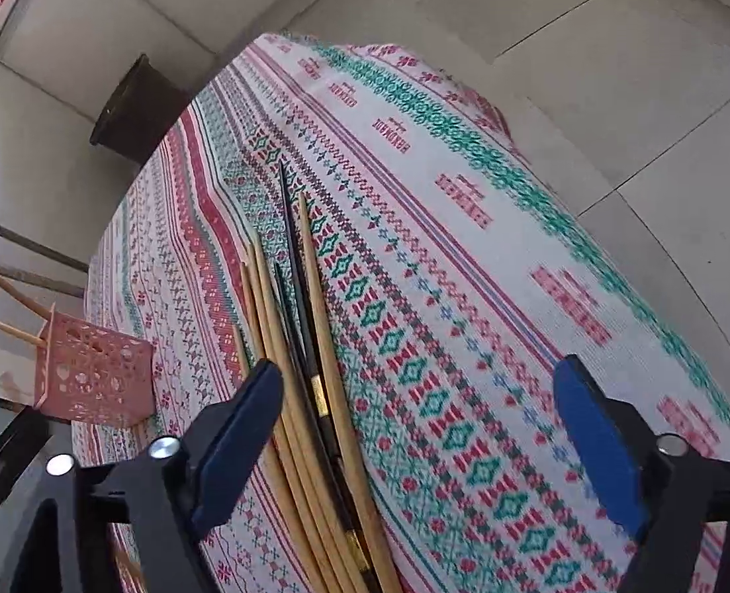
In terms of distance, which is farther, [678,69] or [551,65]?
[551,65]

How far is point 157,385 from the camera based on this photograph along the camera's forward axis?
1.023 ft

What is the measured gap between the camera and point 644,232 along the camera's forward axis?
34.7cm

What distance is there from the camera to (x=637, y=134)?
1.210 feet

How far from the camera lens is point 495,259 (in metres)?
0.16

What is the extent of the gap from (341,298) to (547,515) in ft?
0.47

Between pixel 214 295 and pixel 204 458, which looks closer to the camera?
pixel 204 458

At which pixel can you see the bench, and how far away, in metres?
[493, 284], 0.162 metres

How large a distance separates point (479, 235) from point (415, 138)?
0.07 metres

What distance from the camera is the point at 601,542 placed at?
109 mm

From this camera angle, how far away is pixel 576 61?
0.44 metres

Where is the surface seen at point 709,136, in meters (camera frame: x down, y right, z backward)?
(-0.175, 0.386, -0.311)

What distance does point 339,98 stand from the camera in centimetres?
26.7

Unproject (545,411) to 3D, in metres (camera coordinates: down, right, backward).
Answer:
(0.044, 0.065, -0.136)

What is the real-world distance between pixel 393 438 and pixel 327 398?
1.52 inches

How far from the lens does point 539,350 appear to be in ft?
0.47

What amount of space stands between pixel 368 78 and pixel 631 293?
0.22m

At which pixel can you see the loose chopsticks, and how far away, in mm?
(321, 417), 193 mm

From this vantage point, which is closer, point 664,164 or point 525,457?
point 525,457
